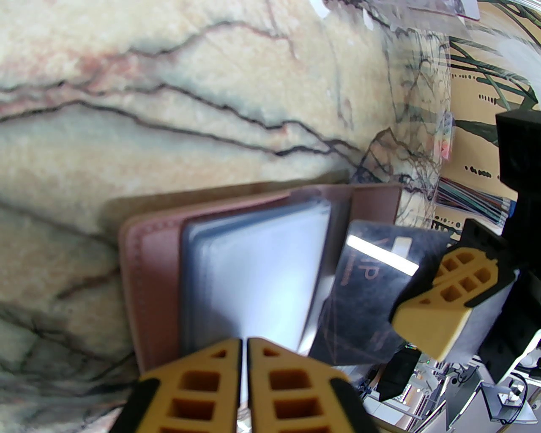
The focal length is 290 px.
The gripper backs away from the black credit card by moving to the left.
Relative to the black credit card, the dusty-pink wallet in camera depth is closer.
Since the black credit card won't move, the dusty-pink wallet must go to the right in the image to meet it.
